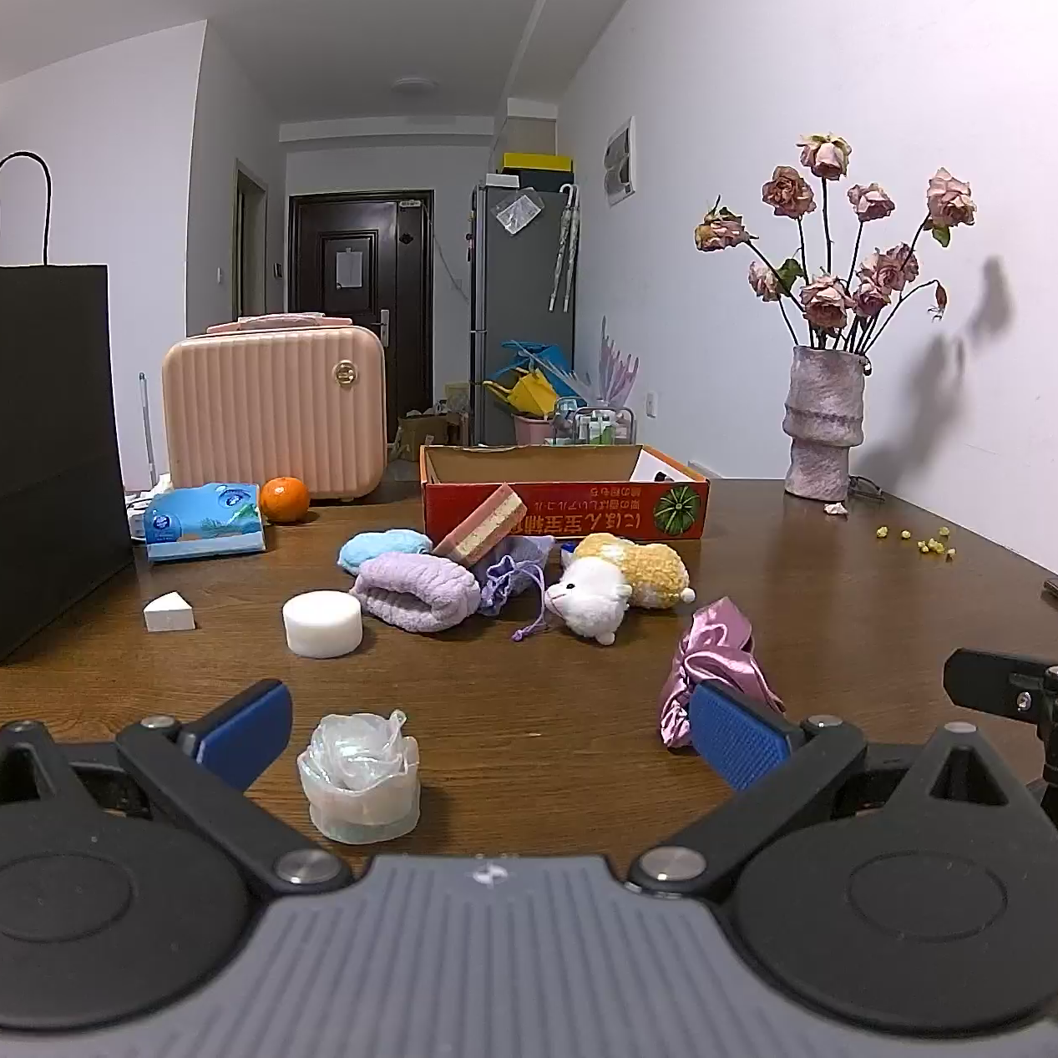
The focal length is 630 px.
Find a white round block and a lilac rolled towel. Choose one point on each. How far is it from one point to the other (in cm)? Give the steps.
White round block: pixel (322, 625), depth ≈ 43.9 cm
Lilac rolled towel: pixel (414, 590), depth ≈ 47.1 cm
Gap in the image plane ≈ 6.8 cm
Depth gap = 47.1 − 43.9 = 3.2 cm
Straight-line distance = √(gap in the image plane² + depth gap²) = √(6.8² + 3.2²) = 7.5 cm
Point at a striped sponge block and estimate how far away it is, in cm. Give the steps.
Position in the image: (483, 531)
Edge pixels: (451, 560), (519, 497)
Size in the image = √((519 − 451)² + (560 − 497)²) = 93 px
Real size ≈ 7.8 cm
Distance = focal length × real size ÷ size in the image = 630 × 7.8 ÷ 93 = 52.8 cm
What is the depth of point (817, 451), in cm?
87.9
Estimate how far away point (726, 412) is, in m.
1.644
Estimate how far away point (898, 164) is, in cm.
79.8
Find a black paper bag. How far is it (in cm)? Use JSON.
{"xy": [12, 465], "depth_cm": 41.1}
